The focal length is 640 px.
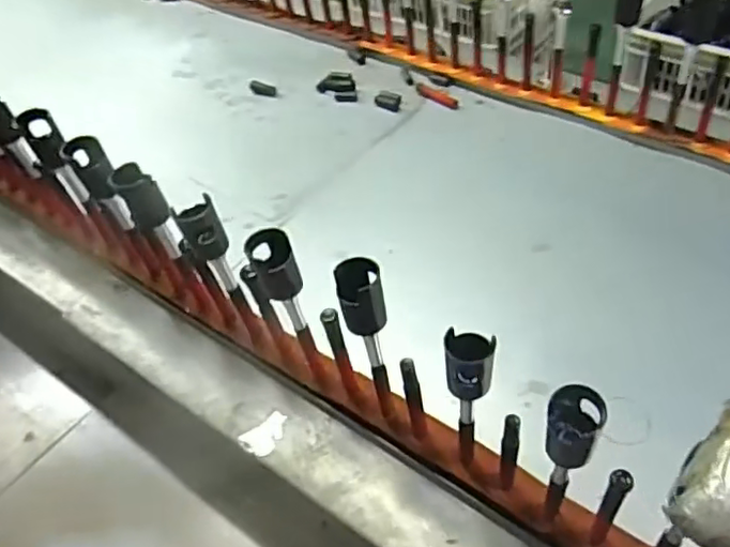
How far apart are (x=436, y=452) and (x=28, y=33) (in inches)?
63.70

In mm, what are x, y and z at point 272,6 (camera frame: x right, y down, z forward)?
(-215, -640, 1594)

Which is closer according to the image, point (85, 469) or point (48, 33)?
point (85, 469)

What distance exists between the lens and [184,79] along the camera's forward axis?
58.83 inches

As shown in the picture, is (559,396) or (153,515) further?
(153,515)

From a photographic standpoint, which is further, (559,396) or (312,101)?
(312,101)

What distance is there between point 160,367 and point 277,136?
1.883 feet

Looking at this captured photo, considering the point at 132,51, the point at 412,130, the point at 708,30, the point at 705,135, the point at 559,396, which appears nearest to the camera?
the point at 559,396

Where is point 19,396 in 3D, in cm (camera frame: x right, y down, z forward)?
(-58.8, 21.4, 116.9)

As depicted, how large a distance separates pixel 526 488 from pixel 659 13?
3.619ft

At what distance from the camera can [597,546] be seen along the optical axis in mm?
614

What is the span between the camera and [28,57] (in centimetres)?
163.2

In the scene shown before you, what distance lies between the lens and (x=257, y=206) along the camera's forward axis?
110.4 centimetres

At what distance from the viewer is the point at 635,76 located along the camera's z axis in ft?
4.17

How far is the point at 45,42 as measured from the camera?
67.20 inches

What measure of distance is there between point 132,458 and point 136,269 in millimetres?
281

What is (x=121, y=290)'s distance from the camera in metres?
1.00

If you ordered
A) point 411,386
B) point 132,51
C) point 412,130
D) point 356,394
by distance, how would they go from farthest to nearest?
1. point 132,51
2. point 412,130
3. point 356,394
4. point 411,386

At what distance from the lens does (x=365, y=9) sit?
1.41m

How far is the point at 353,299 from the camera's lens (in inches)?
23.28

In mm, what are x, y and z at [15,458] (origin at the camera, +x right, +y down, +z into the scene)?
(-548, 296, 1074)

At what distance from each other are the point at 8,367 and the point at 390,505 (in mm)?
843

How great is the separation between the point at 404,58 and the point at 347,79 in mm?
150
